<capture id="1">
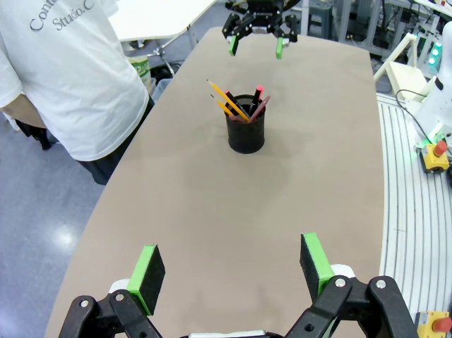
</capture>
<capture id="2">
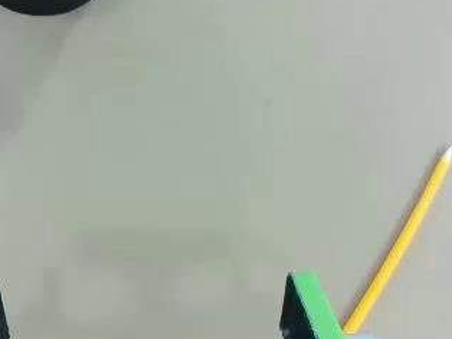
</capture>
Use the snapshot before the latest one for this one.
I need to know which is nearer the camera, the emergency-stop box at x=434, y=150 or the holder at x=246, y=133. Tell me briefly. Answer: The holder is in front.
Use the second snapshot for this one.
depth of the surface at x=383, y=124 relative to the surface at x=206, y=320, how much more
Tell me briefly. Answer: That's about 0.046 m.
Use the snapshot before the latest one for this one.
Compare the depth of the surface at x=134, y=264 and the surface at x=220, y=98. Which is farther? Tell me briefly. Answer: I'd go with the surface at x=220, y=98.
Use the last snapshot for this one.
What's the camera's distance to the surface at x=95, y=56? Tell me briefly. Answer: 0.263 m, roughly.
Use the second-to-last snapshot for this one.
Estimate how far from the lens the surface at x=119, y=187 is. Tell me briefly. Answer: That's 0.544 m.
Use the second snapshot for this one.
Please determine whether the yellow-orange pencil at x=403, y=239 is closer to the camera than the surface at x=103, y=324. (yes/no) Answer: No
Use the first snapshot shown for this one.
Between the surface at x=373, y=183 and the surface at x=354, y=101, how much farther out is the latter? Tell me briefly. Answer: I'd say 0.129 m.
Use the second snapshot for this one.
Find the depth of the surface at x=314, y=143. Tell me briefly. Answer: Maybe 0.298 m.
